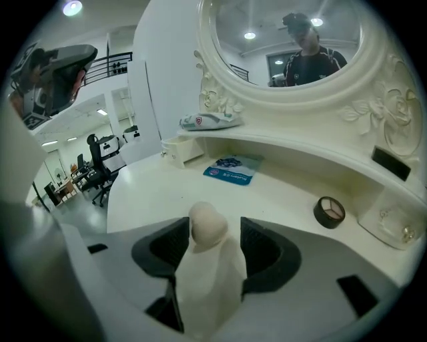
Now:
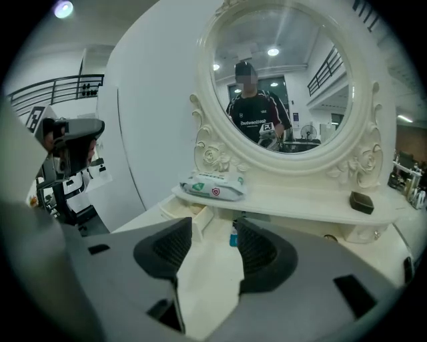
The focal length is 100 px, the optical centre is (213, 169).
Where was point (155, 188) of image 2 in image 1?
hidden
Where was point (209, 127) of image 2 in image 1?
[208, 74]
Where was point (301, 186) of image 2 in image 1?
[302, 126]
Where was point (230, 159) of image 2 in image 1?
[226, 100]
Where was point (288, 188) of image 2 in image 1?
[285, 128]
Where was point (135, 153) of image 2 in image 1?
[162, 116]
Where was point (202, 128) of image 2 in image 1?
[203, 77]
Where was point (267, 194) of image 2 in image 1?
[255, 129]
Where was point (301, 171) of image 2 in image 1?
[298, 103]
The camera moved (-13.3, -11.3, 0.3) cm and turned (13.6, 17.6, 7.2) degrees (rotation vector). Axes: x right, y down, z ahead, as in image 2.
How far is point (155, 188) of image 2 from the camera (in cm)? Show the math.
Match in image 1: hidden, so can't triangulate
Estimated depth ≈ 79.3 cm
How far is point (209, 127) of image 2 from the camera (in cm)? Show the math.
Match in image 1: (208, 74)
Lens distortion: too large to triangulate
Estimated depth ≈ 31.8 cm
